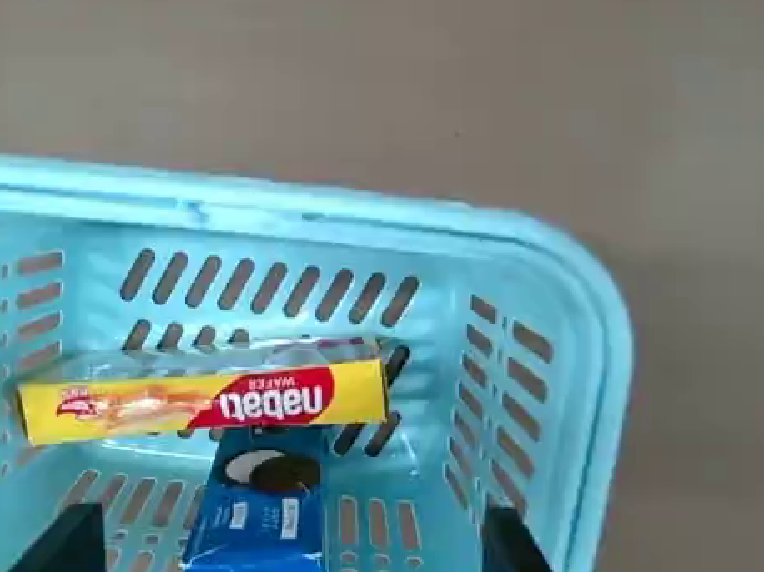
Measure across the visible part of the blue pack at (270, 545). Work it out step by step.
Real size ~ 6.1 cm
Opposite edges: (187, 545), (322, 545)
Size in the image = 322 - 187 = 135 px
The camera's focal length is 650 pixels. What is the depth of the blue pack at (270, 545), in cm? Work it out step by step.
Depth = focal length * real size / size in the image = 650 * 6.1 / 135 = 29.4 cm
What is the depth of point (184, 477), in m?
0.44
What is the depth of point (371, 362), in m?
0.34
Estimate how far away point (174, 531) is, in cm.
38.6
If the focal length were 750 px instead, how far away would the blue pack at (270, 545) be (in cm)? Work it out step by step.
Depth = focal length * real size / size in the image = 750 * 6.1 / 135 = 33.9 cm
